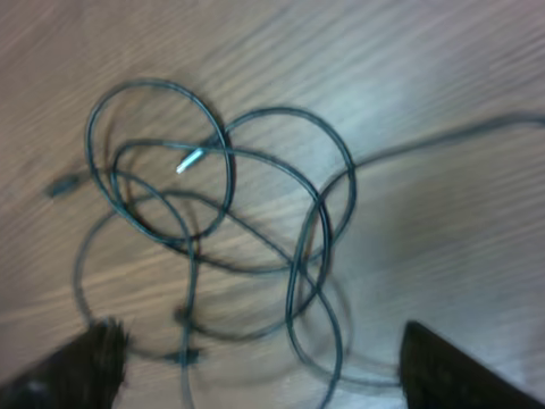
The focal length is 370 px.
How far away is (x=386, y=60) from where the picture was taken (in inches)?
9.56

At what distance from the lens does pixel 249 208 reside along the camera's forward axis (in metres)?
0.284

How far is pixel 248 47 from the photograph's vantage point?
26.7 centimetres

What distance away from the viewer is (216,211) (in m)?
0.292

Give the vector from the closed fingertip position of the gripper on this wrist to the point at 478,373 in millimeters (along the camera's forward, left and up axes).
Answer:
(-28, -39, 4)

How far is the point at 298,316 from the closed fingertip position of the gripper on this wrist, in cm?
19.9

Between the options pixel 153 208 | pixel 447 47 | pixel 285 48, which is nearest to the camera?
pixel 447 47

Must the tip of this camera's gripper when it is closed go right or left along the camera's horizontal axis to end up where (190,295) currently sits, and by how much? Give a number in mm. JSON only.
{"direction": "left", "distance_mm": 68}

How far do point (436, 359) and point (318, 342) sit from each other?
22.2cm

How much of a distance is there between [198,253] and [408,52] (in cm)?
21.3

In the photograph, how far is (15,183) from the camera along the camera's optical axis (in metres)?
0.346

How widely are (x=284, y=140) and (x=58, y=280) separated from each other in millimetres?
257

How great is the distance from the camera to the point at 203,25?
0.273m

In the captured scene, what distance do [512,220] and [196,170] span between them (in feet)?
0.735

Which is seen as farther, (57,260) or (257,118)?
(57,260)

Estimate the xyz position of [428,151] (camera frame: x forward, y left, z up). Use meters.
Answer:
(0.244, -0.103, 0.035)

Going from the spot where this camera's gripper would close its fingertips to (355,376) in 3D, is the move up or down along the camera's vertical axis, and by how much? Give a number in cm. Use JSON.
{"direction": "down", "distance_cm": 9.6}

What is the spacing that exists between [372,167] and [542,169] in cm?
10.1

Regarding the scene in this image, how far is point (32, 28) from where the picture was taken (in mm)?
316

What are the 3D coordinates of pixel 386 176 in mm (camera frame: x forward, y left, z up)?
(253, -78, 19)

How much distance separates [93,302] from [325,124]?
0.264 meters

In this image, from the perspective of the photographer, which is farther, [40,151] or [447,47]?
[40,151]

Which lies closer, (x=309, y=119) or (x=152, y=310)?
(x=309, y=119)

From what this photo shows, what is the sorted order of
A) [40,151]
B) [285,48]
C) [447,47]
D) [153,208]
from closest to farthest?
[447,47]
[285,48]
[153,208]
[40,151]

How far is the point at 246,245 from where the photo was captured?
0.947 ft

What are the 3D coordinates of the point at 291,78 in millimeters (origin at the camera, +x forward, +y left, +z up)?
(261, -13, 89)

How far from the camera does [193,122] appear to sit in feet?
0.940
